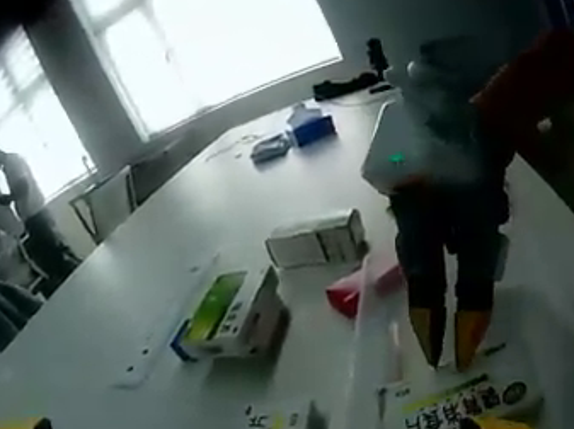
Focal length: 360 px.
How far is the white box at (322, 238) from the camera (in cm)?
49.4
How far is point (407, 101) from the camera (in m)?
0.180
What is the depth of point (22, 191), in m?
2.601
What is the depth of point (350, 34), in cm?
200.6
